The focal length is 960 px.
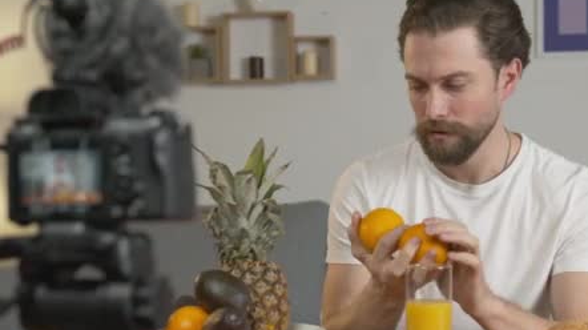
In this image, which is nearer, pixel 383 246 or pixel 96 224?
pixel 96 224

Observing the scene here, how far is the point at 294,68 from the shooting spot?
4.30 metres

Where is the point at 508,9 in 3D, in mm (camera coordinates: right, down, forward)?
(467, -337, 2080)

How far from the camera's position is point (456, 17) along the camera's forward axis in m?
1.98

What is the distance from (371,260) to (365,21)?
2.79 m

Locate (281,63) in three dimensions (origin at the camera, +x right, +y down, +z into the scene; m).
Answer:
(-0.06, -0.46, 4.37)

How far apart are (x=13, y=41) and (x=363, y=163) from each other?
1.74m

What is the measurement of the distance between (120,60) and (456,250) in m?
1.18

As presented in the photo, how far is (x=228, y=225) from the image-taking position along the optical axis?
158 centimetres

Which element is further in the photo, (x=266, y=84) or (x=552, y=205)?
(x=266, y=84)

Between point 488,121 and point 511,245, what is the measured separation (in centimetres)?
26

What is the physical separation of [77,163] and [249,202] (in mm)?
1159

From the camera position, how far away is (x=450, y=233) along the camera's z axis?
4.93 ft

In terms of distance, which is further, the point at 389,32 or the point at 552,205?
the point at 389,32

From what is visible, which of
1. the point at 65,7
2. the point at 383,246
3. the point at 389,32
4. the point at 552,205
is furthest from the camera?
the point at 389,32

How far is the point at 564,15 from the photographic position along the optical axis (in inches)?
164

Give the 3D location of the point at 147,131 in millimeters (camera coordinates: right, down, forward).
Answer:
(-68, -16, 449)

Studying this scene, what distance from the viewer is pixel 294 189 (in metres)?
4.34

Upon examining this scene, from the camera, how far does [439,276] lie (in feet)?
4.55

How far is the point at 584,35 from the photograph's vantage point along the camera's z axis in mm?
4152

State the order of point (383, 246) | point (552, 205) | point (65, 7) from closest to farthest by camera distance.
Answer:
1. point (65, 7)
2. point (383, 246)
3. point (552, 205)

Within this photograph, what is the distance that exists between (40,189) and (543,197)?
5.53 feet

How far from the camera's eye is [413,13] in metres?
2.01
